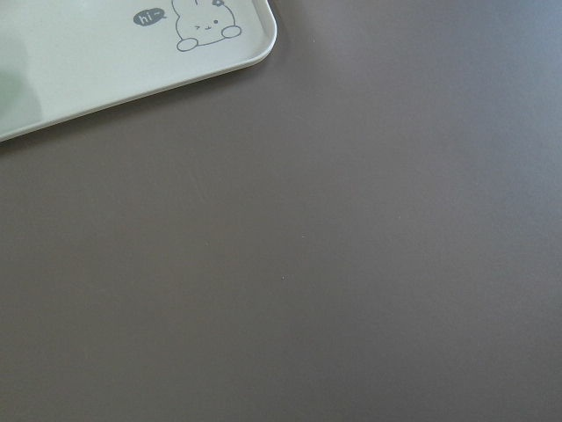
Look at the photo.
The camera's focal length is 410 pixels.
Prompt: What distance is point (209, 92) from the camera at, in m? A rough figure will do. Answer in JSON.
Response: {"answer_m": 0.36}

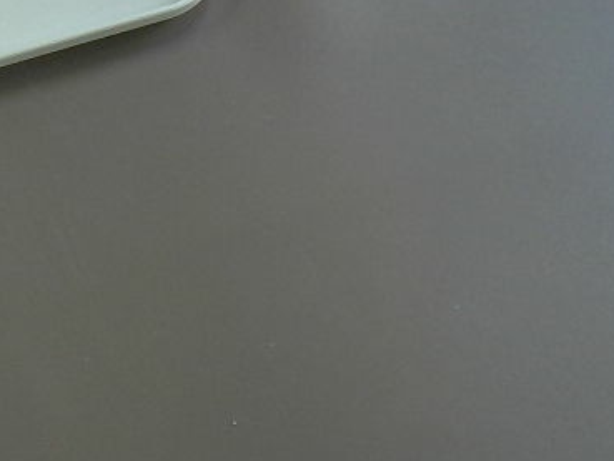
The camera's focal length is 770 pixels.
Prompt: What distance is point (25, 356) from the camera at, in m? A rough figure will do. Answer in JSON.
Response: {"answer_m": 0.32}

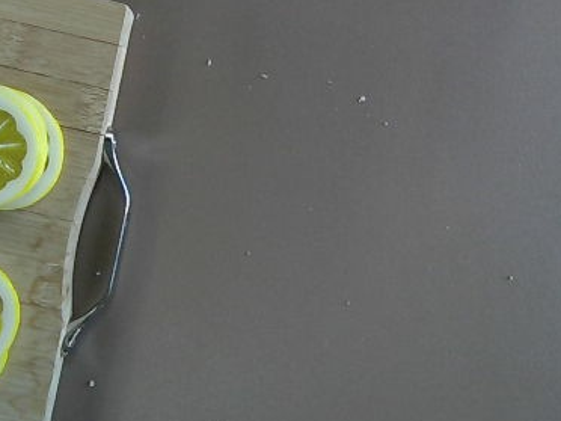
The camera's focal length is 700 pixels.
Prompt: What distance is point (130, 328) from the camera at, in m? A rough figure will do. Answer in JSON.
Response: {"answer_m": 0.36}

